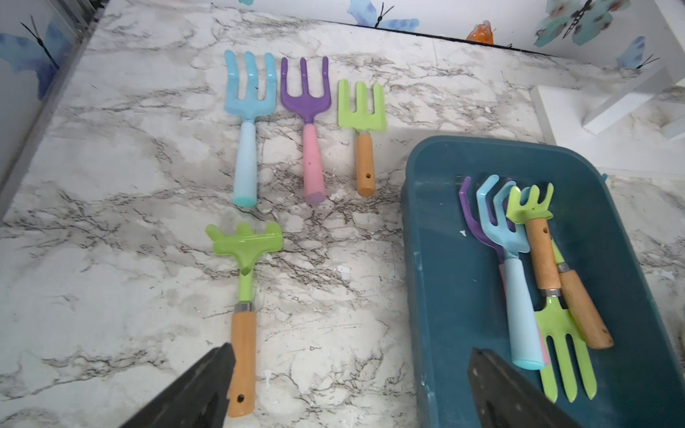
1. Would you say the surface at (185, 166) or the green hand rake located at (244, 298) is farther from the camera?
surface at (185, 166)
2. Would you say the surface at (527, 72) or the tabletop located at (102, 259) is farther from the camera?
surface at (527, 72)
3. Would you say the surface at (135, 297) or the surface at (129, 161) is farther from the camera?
surface at (129, 161)
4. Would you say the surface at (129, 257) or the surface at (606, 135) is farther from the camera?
surface at (606, 135)
